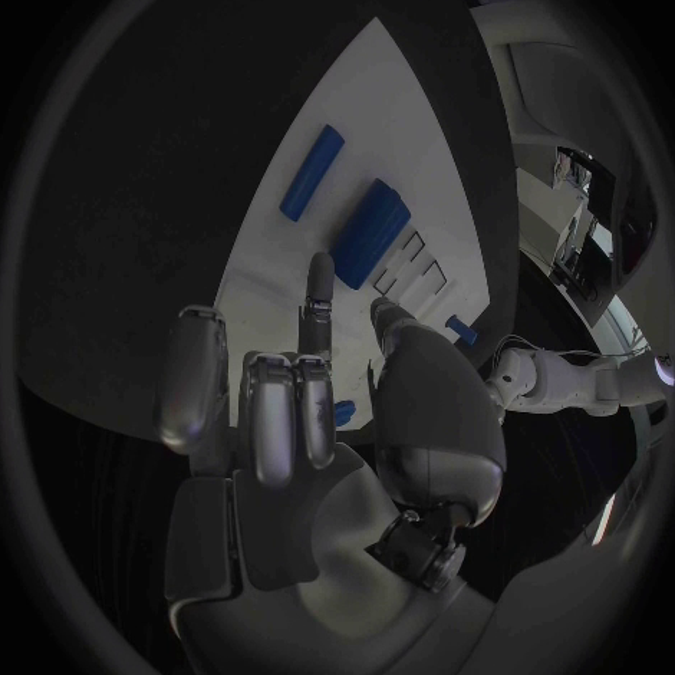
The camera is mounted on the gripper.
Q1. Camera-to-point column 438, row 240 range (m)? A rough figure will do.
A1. approx. 0.18 m

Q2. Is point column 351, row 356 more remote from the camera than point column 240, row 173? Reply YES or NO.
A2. YES

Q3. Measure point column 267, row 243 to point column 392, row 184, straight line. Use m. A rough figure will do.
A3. approx. 0.10 m

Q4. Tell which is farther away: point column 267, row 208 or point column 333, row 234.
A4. point column 333, row 234

